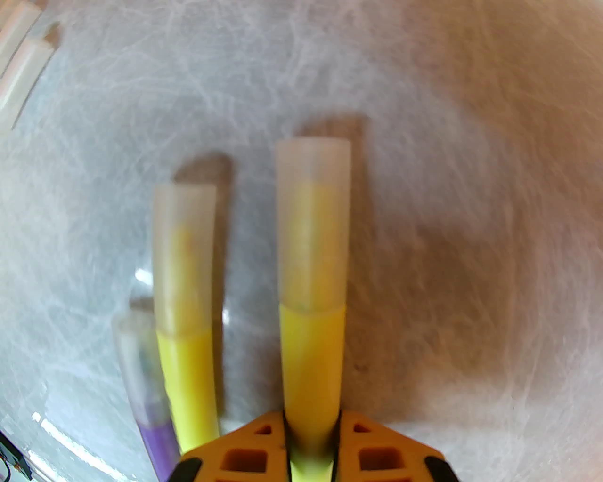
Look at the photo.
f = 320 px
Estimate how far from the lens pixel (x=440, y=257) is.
7.6 cm from the camera.

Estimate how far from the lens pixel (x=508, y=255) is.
7.5 cm from the camera.

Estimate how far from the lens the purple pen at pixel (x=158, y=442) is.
8.4 cm from the camera.

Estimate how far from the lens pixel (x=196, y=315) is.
7.3 cm from the camera.

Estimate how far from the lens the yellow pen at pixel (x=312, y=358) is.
7.1 cm from the camera.

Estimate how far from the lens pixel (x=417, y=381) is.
8.8 cm from the camera.

